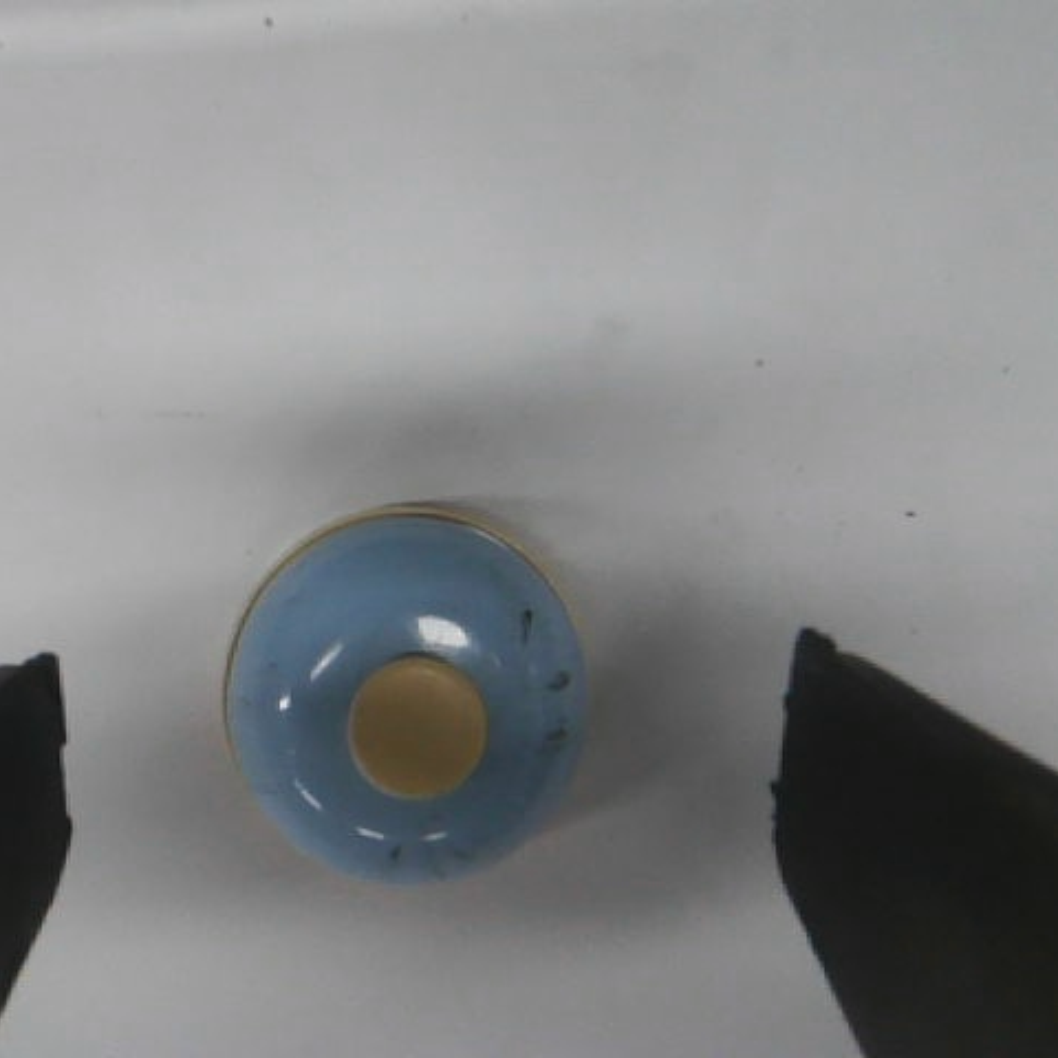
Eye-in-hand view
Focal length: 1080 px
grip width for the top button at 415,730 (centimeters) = 2.0
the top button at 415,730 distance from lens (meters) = 0.155
